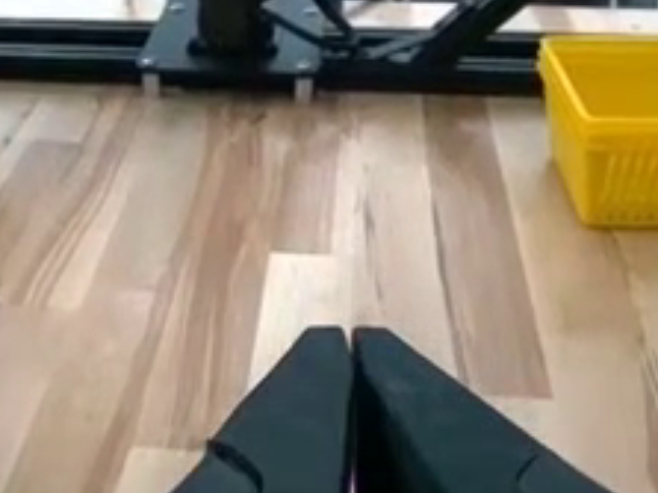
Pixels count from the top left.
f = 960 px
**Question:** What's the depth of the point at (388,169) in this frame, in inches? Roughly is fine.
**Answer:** 24 inches

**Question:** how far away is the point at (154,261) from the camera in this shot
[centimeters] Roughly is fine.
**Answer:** 52 centimeters

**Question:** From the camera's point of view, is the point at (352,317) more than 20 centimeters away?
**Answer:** Yes

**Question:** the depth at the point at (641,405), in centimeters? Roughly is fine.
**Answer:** 44 centimeters

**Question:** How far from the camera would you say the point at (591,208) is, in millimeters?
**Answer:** 547 millimeters

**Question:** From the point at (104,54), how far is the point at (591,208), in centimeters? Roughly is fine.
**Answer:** 37 centimeters

